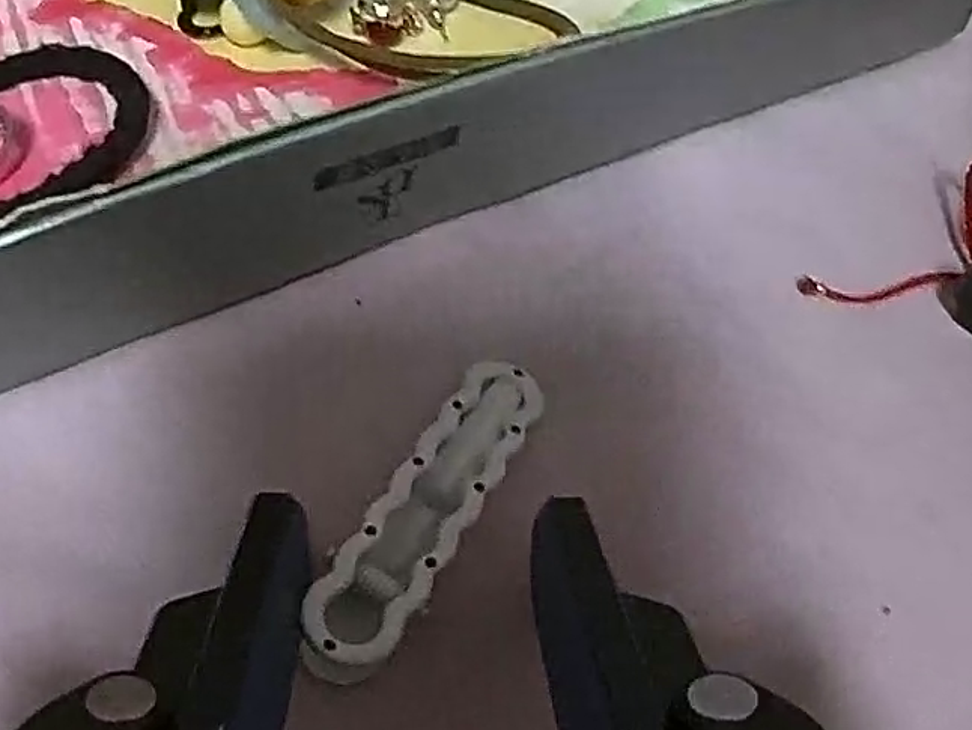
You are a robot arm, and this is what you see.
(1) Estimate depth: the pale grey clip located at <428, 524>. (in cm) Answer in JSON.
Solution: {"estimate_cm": 12}
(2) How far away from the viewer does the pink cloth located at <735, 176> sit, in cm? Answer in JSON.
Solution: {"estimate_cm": 18}
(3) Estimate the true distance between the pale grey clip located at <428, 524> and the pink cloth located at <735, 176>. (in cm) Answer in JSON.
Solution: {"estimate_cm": 10}
